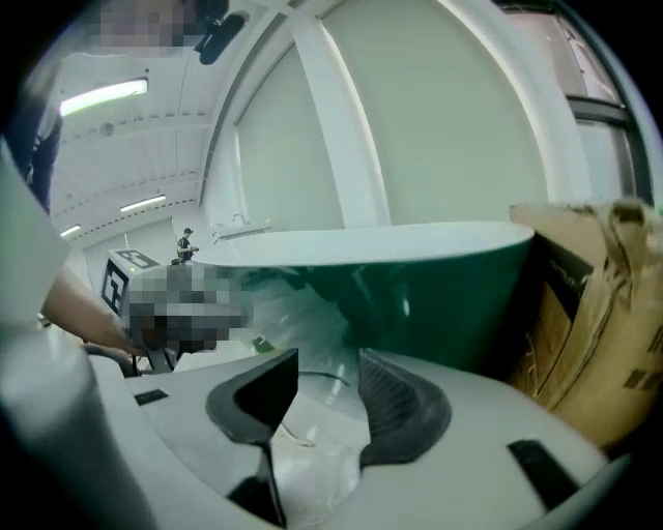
camera-to-surface at column 303, row 156 distance (m): 1.015
camera depth of the surface at column 371, row 216 (m): 0.732
measured distance the surface at column 279, row 213 to the surface at column 195, row 218 (m): 4.067
lens-to-surface at column 314, row 209 distance (m): 1.111
closest to lens, the surface at column 265, row 157 or the surface at column 357, row 216: surface at column 357, row 216
the surface at column 279, row 213 or the surface at column 195, row 218 in front: surface at column 279, row 213
